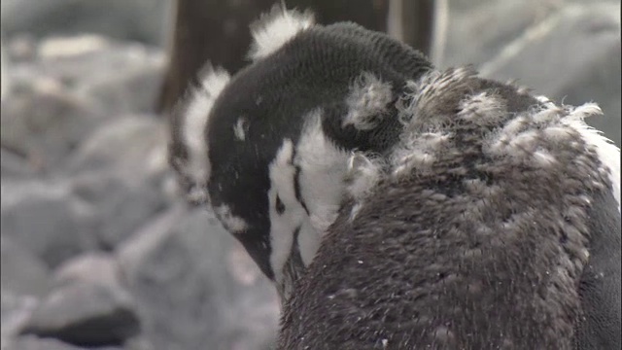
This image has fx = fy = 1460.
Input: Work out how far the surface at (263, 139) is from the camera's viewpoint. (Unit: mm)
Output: It's roughly 792 millimetres from the lens.
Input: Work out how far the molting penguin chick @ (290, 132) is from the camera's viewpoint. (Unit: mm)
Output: It's roughly 784 millimetres from the lens.
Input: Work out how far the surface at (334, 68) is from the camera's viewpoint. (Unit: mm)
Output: It's roughly 780 millimetres from the lens.
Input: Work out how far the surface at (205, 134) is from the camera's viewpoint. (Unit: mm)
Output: It's roughly 824 millimetres from the lens.
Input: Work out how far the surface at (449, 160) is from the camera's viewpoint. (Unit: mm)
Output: It's roughly 724 millimetres from the lens.
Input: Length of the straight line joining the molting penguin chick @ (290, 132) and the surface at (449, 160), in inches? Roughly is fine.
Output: My estimate is 4 inches.
